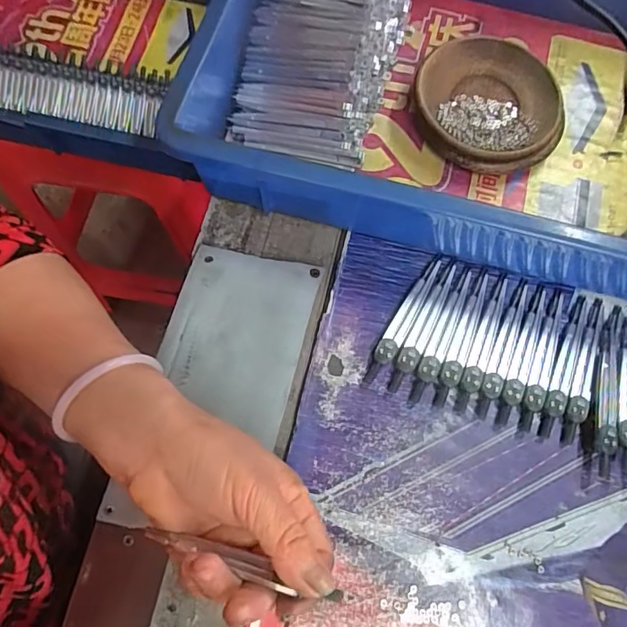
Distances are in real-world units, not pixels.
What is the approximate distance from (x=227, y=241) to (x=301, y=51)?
0.147 meters

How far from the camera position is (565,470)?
0.325m

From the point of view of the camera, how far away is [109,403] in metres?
0.272

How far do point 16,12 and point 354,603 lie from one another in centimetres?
77.6

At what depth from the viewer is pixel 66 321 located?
0.304 metres

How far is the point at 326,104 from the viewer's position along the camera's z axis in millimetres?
374

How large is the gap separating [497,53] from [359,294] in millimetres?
230

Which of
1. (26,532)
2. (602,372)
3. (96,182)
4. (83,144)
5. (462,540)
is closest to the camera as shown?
(26,532)

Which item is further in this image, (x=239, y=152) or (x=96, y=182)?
(x=96, y=182)

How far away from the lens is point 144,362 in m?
0.297

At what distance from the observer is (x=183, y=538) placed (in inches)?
10.35

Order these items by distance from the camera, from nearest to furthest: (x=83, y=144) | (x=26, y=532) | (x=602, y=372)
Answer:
1. (x=26, y=532)
2. (x=602, y=372)
3. (x=83, y=144)

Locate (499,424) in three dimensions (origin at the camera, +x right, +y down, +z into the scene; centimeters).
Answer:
(12.9, 7.8, 33.6)

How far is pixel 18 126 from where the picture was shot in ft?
1.851

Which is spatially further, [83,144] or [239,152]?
[83,144]

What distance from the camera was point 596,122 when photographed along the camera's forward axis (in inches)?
16.53

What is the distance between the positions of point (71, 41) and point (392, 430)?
636mm

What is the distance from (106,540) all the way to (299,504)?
0.437ft

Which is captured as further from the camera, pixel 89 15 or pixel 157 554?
pixel 89 15

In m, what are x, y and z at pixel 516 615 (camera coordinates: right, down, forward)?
(0.127, 0.189, 0.295)

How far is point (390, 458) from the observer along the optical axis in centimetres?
33.0

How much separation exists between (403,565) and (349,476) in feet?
0.211

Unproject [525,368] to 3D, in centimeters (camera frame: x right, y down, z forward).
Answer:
(15.0, 4.0, 34.5)
